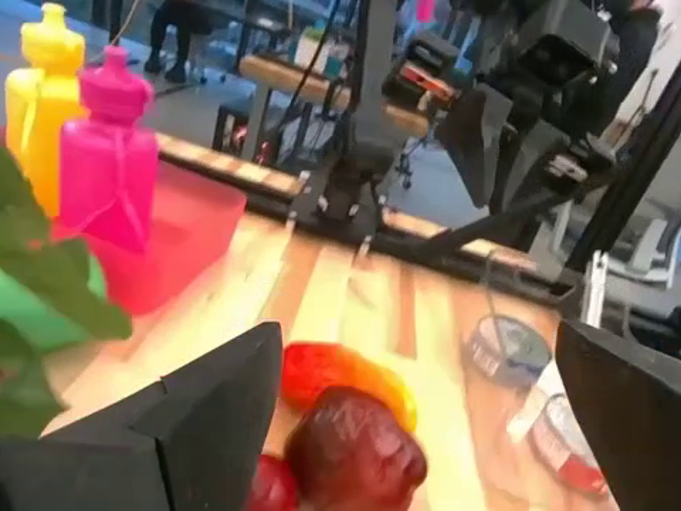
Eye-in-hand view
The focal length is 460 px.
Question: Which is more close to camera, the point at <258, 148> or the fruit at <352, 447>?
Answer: The fruit at <352, 447>

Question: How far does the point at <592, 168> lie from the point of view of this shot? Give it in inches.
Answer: Around 13.4 in

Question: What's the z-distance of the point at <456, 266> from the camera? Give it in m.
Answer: Around 0.656 m

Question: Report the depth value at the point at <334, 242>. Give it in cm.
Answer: Around 65.1 cm

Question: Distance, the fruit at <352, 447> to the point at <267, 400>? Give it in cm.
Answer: Around 20.4 cm

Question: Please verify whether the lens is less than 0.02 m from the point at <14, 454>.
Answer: No

